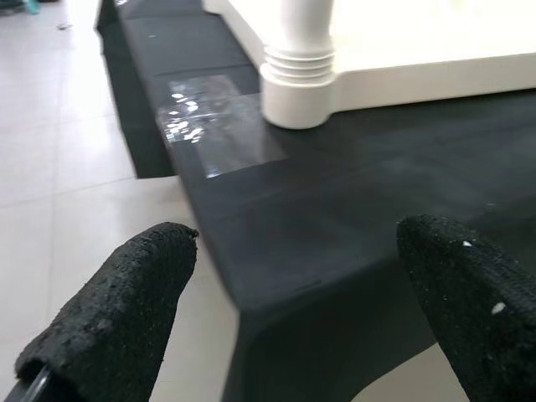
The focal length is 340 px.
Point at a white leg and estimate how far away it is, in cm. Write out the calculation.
Position in the image: (296, 71)
Edges: (263, 64), (332, 64)
Size in the image = 332 - 263 = 69 px
Real size ≈ 4.6 cm
Distance = focal length · real size / size in the image = 340 · 4.6 / 69 = 22.7 cm
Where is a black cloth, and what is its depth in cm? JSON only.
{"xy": [475, 291], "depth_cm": 6.6}
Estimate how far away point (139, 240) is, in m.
0.079
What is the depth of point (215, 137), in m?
0.227
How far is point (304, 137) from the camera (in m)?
0.229
